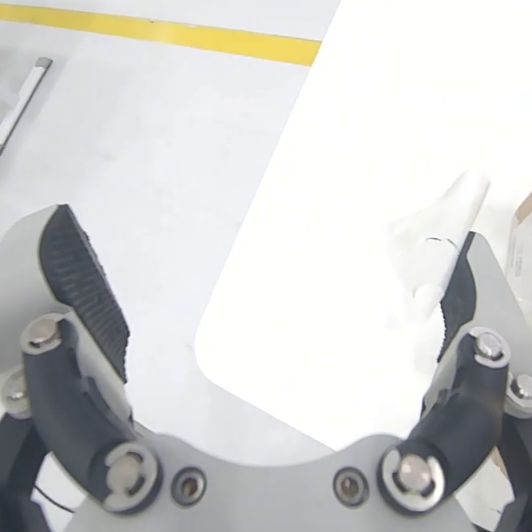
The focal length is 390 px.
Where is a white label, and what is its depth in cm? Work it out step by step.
Pixel: (525, 244)
Edges: (521, 277), (527, 215)
Size in pixels = √((527 − 521)² + (277 − 215)²) = 62 px
Actual size ≈ 5.5 cm
Distance from the camera = focal length × actual size ÷ size in pixels = 390 × 5.5 ÷ 62 = 34.6 cm
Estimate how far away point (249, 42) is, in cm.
136.4
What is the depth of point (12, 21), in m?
1.84
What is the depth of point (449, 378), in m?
0.08
